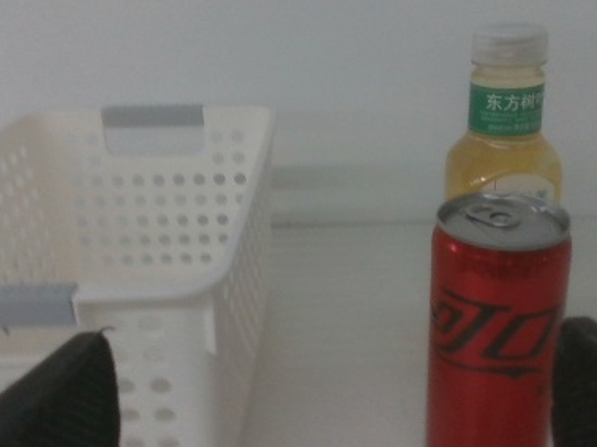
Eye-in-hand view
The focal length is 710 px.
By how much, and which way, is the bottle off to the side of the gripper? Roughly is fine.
10 centimeters to the right
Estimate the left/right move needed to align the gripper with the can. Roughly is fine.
7 centimeters to the right
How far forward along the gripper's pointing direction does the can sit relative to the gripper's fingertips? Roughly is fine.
16 centimeters
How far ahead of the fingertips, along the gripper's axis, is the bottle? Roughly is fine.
27 centimeters
